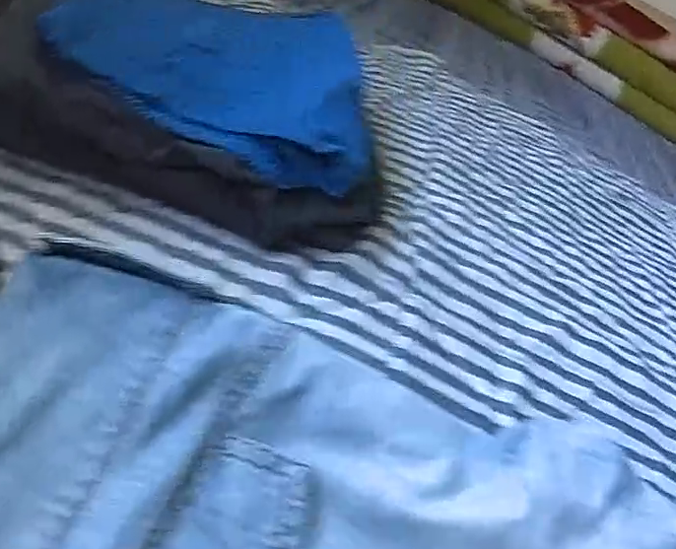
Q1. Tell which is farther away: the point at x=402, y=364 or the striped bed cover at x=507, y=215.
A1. the striped bed cover at x=507, y=215

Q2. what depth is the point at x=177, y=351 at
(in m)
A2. 0.221 m

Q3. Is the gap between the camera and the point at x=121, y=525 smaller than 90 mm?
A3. no

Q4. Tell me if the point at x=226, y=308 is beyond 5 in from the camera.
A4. yes

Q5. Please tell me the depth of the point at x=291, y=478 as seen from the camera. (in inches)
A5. 7.8 in

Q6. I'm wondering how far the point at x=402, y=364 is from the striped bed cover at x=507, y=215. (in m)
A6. 0.240 m

